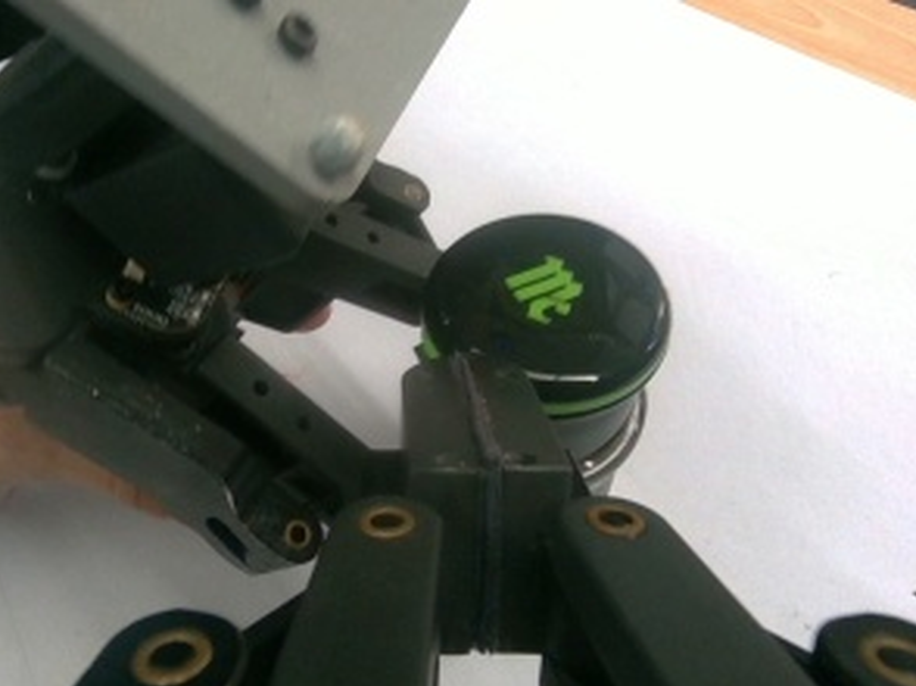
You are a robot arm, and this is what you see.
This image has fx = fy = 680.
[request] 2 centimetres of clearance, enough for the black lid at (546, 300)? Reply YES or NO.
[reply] NO.
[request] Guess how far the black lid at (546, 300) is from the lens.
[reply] Roughly 11.1 centimetres.
